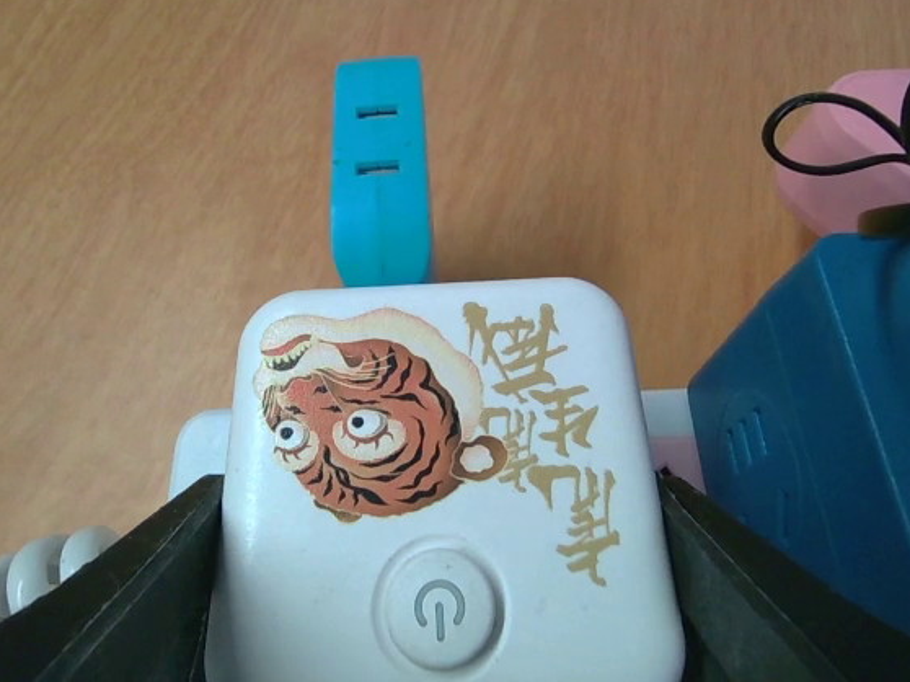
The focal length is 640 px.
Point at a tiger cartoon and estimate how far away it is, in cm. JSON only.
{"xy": [369, 397], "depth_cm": 8.4}
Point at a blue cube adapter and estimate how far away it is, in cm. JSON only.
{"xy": [380, 177], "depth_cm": 10.7}
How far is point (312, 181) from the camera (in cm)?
21.2
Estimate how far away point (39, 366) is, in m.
0.184
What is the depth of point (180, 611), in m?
0.058
